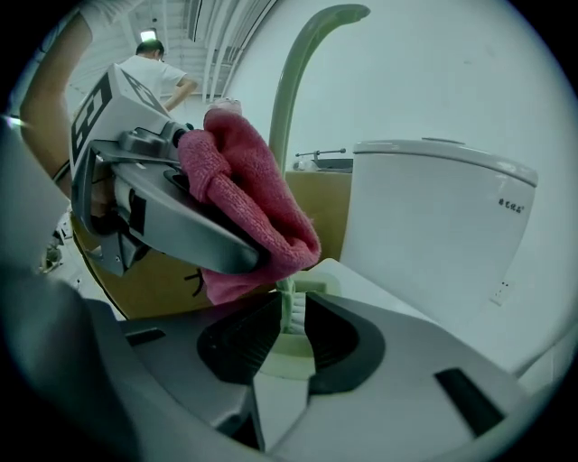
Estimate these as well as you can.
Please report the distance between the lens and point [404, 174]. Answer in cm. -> 20 cm
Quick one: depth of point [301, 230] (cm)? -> 9 cm
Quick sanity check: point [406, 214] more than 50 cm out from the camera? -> no
